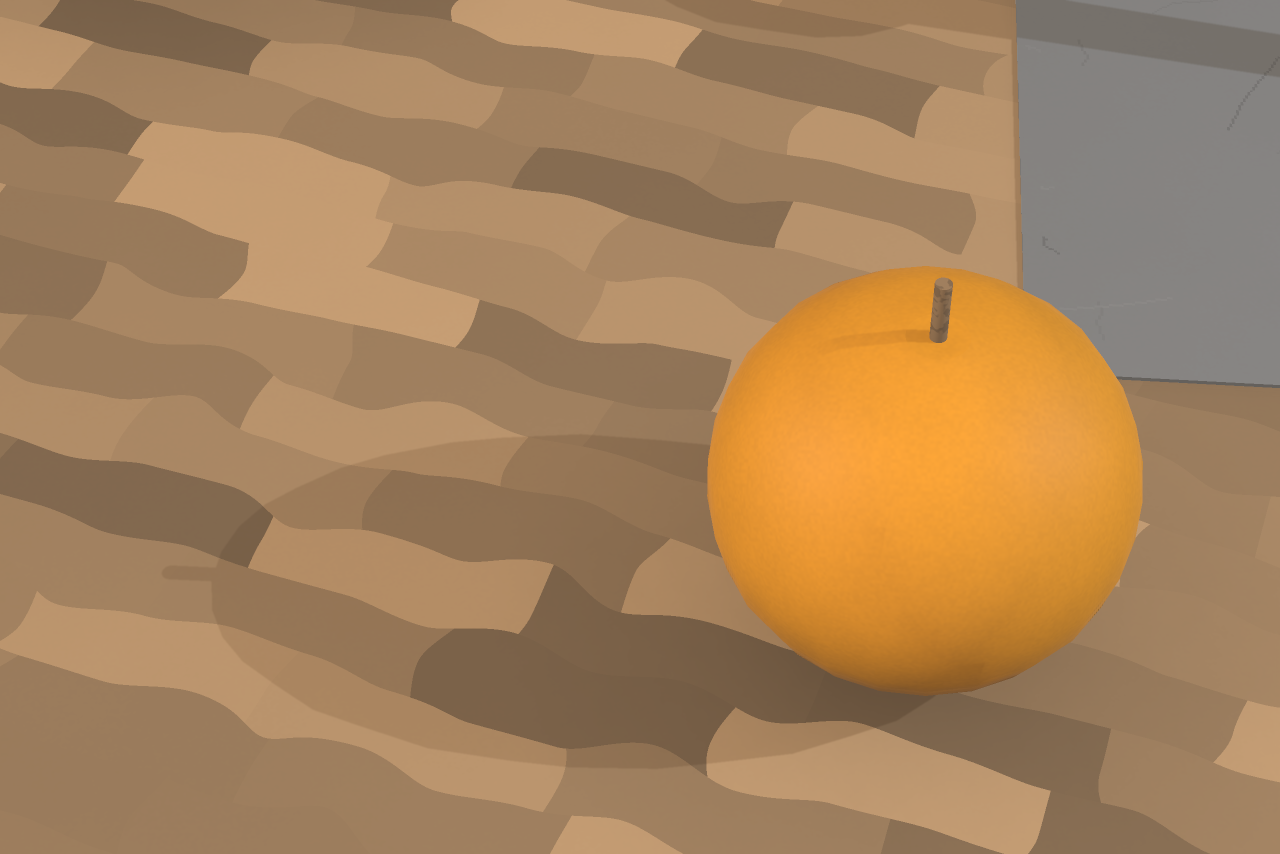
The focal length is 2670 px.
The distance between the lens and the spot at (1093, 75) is 50 cm.
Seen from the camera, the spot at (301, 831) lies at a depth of 39 cm.
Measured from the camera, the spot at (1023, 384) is 37 cm away.
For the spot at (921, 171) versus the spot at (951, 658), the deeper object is the spot at (921, 171).
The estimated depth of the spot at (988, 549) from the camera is 36 cm.
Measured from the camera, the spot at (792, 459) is 37 cm away.
